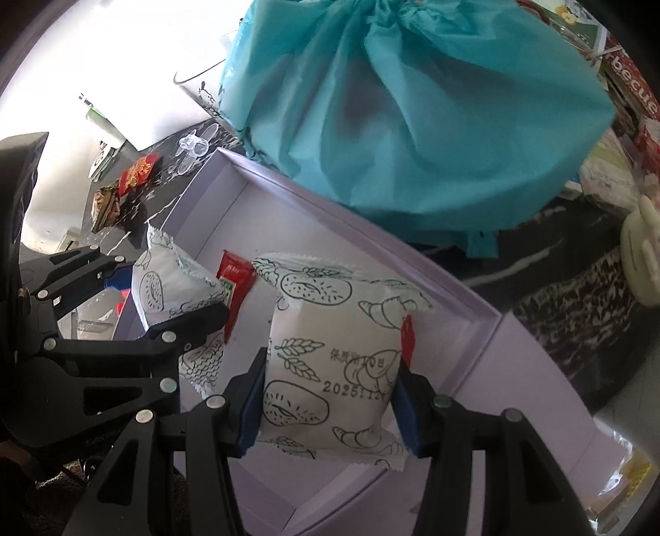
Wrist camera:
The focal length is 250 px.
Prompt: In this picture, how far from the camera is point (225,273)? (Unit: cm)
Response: approx. 19.2 cm

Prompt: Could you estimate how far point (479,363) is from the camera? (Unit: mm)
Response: approx. 101 mm

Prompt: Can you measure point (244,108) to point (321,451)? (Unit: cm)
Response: approx. 14.9 cm

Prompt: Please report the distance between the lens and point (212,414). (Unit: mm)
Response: approx. 64 mm

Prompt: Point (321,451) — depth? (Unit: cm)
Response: approx. 8.3 cm

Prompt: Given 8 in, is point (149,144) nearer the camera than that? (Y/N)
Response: N

